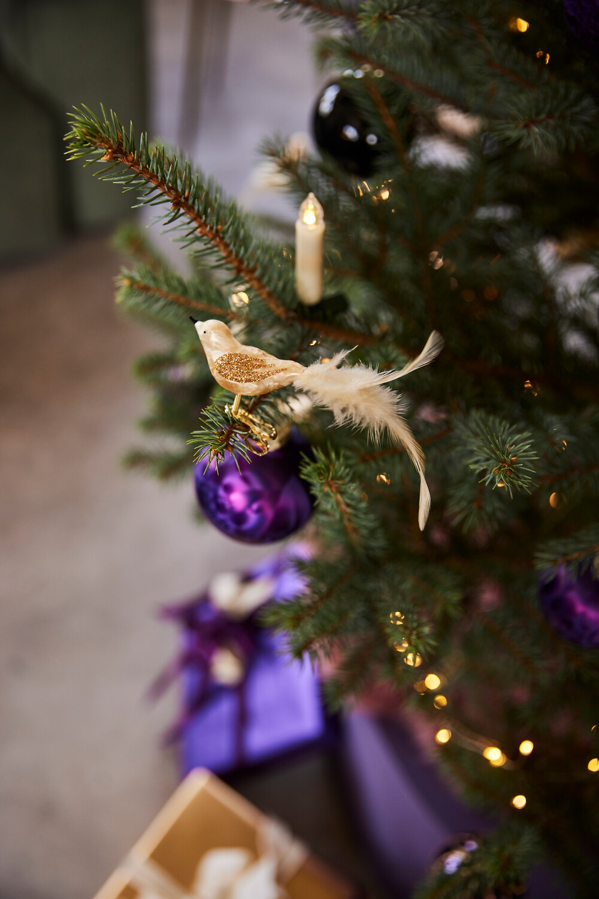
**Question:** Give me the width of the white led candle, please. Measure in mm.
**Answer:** I'd estimate 18 mm.

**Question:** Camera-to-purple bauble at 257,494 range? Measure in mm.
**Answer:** About 670 mm from the camera.

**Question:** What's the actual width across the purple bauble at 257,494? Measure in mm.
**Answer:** 72 mm or so.

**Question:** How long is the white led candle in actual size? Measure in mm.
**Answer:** around 77 mm

